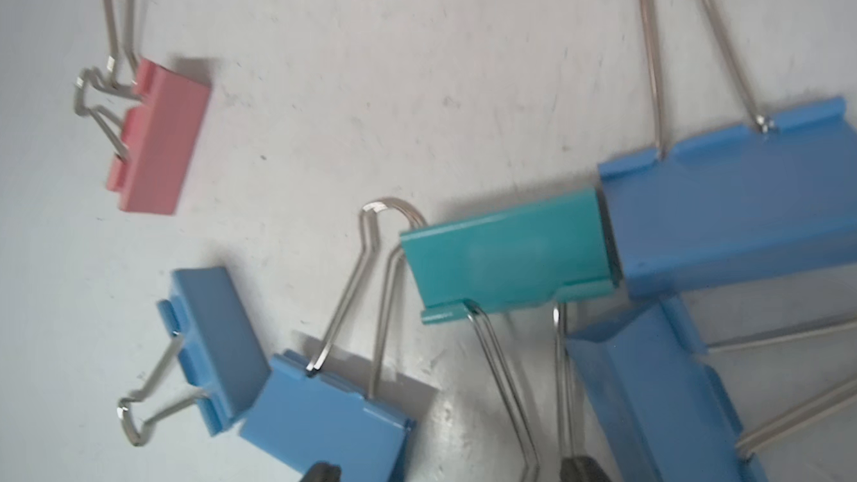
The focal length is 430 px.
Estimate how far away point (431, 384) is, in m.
0.12
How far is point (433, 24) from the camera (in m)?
0.12
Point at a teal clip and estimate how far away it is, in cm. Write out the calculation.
Location: (505, 249)
Edges: (497, 212), (521, 308)
Apparent size = sqrt((521 - 497)**2 + (308 - 212)**2) = 99 px
Physical size ~ 2.3 cm
Depth = focal length * physical size / apparent size = 430 * 2.3 / 99 = 10.0 cm
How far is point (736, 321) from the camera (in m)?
0.09
